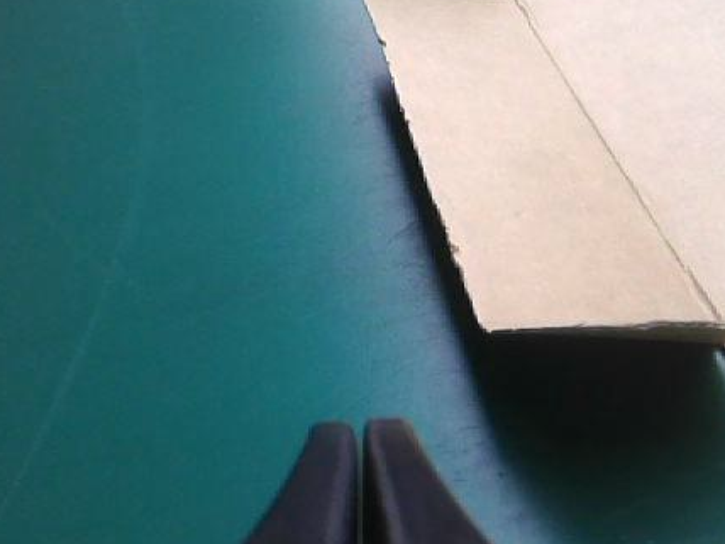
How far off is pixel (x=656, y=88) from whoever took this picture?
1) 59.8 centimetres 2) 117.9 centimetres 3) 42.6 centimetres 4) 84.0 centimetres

3) 42.6 centimetres

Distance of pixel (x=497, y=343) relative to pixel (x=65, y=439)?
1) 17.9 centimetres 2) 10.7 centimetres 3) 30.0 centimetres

1) 17.9 centimetres

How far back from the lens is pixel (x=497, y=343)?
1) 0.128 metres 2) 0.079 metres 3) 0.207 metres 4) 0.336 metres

4) 0.336 metres

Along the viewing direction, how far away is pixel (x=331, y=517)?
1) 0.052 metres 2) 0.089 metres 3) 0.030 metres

2) 0.089 metres

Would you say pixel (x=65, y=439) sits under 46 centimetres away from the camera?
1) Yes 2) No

1) Yes

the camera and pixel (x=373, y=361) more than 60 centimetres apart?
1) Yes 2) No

2) No

